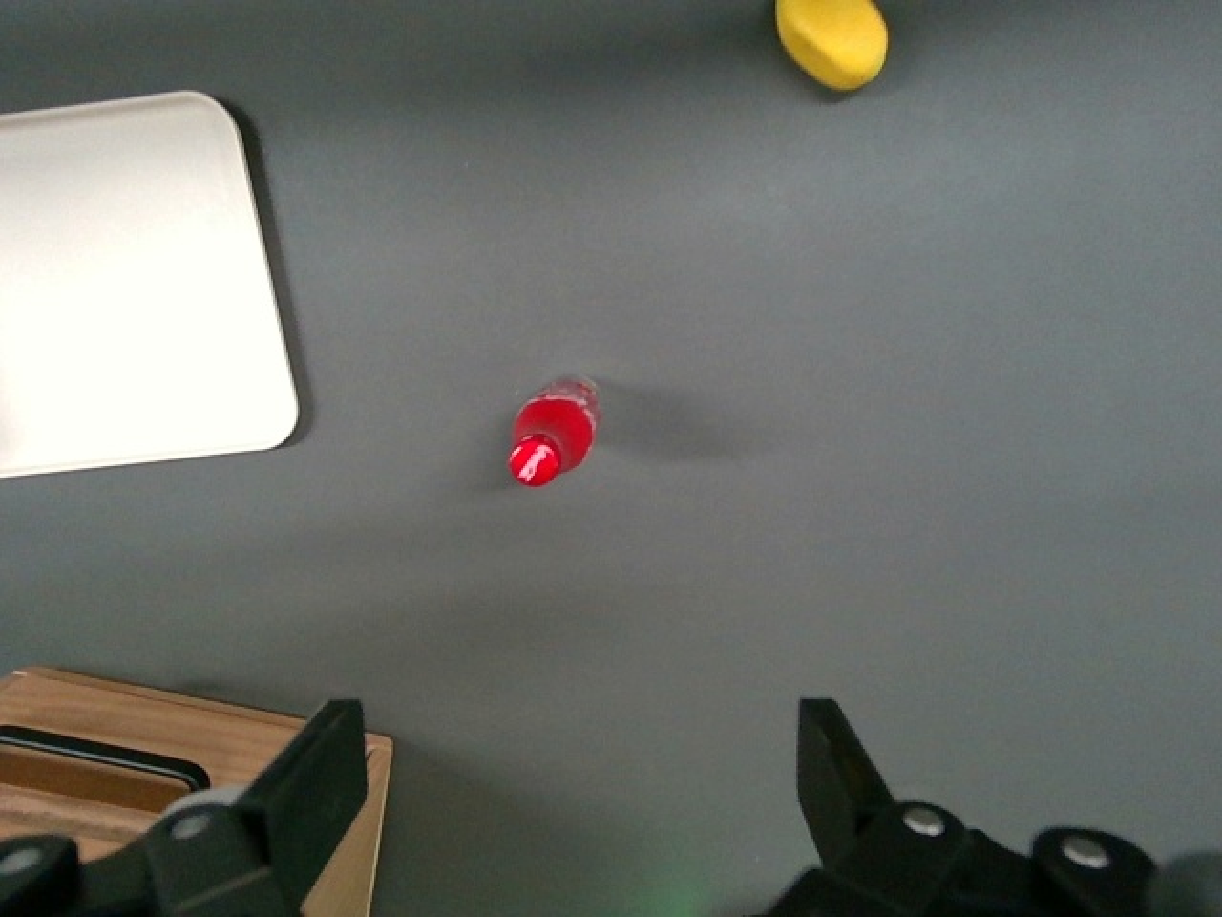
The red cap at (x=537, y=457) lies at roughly 40.4 cm from the camera.
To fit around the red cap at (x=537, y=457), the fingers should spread 2.7 cm.
